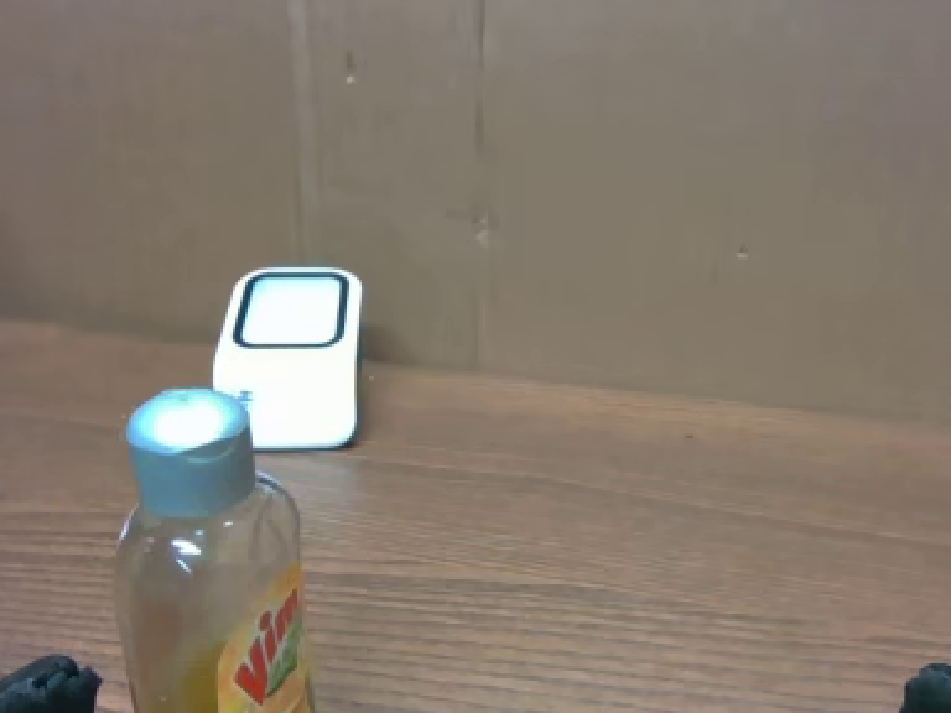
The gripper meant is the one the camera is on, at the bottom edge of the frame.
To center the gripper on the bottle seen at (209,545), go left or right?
left
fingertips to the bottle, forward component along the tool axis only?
roughly 10.7 cm
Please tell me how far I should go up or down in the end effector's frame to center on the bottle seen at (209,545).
5.1 cm down
